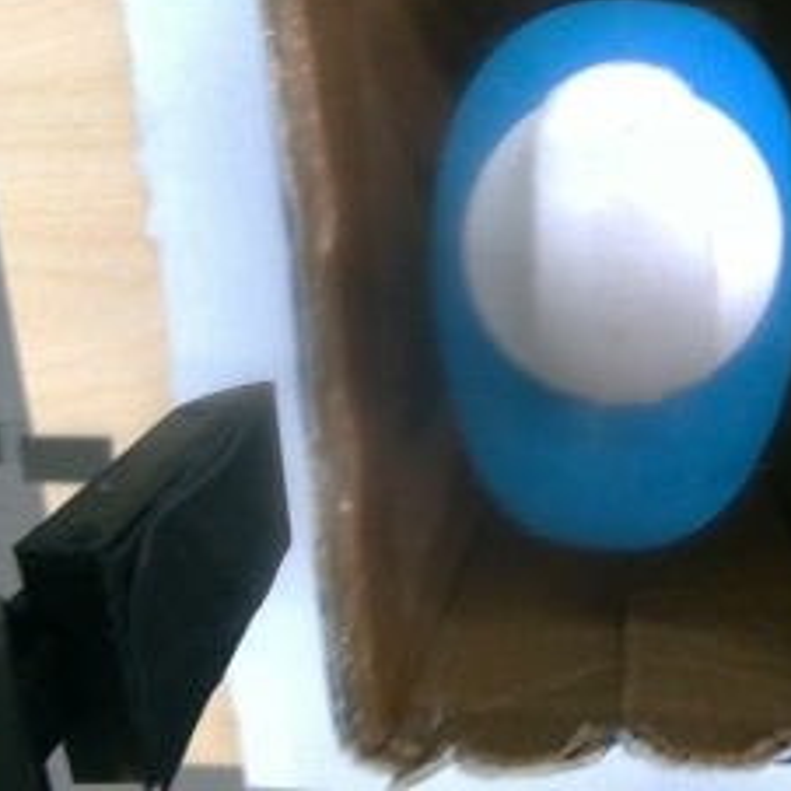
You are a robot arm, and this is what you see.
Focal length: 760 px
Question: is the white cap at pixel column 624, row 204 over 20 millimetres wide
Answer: yep

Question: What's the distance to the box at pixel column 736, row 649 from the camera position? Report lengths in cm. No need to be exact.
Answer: 15 centimetres

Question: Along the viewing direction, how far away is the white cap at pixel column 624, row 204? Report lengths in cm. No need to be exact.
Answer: 7 centimetres

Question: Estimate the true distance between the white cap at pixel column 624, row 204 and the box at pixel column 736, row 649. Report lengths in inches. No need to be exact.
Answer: 4 inches

